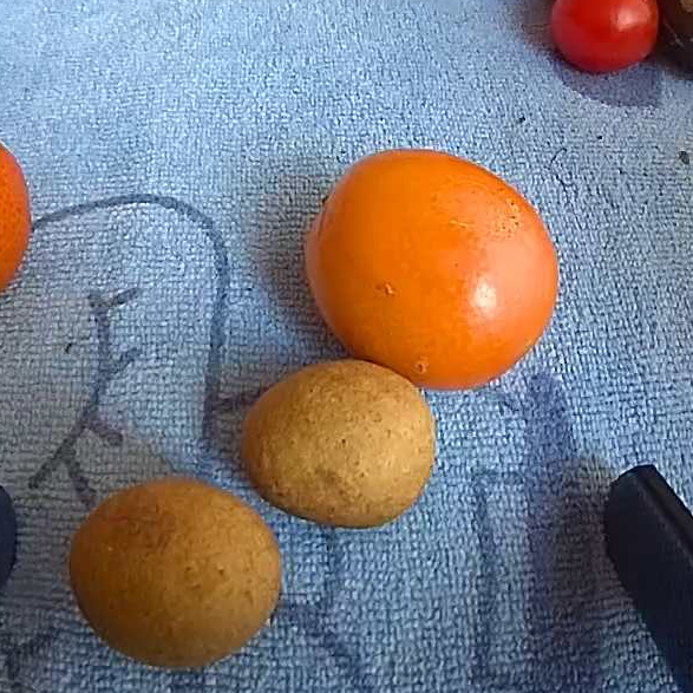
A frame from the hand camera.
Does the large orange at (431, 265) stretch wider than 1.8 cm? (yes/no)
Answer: Yes
